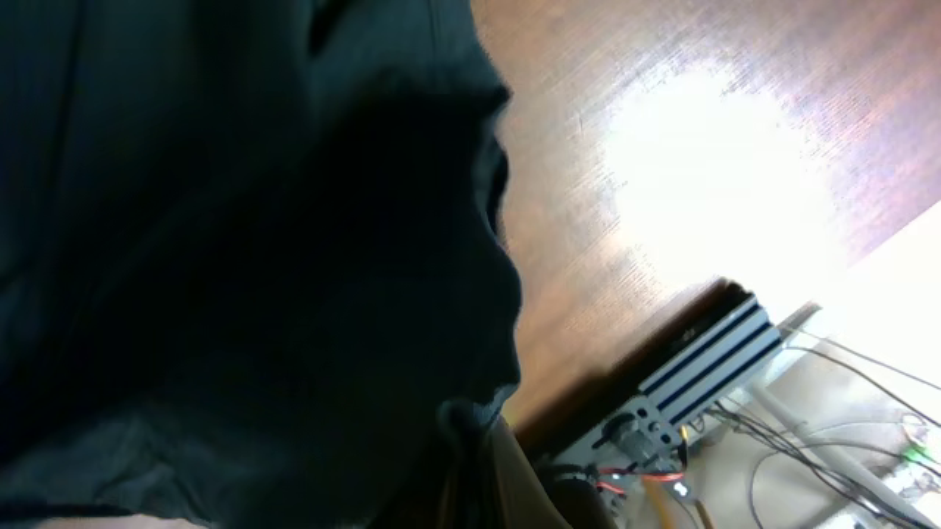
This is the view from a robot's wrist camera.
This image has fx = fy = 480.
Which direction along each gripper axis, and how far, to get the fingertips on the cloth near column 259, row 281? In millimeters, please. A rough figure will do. left: 118, down: 50, forward: 167
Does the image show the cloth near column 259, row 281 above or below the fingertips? above
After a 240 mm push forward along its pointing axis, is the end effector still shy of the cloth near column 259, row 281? no
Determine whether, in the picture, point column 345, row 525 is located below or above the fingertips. below
